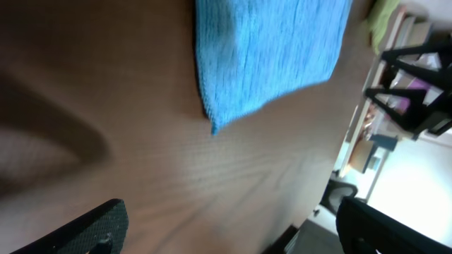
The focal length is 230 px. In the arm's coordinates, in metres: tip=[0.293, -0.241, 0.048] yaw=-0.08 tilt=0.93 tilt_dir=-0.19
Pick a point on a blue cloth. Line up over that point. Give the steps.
Blue cloth: pixel (269, 41)
Where the gripper would land: (139, 154)
Offset right in the picture: about 0.124 m
Offset up in the picture: about 0.042 m
Picture right, in the arm's axes = (cos(yaw), sin(yaw)) = (cos(-0.08), sin(-0.08)) = (0.997, -0.080)
Picture up, in the arm's axes = (-sin(yaw), cos(yaw)) = (0.080, 0.997)
Move = offset right * picture right + offset up * picture up = 0.124 * (0.997, -0.080) + 0.042 * (0.080, 0.997) = (0.127, 0.032) m
Target = tip + move = (0.293, -0.241) + (0.127, 0.032) = (0.420, -0.209) m
Length of the move = sqrt(0.127^2 + 0.032^2) = 0.131 m
Lined up before the move (within 0.02 m)? 0.131 >= 0.02, so no
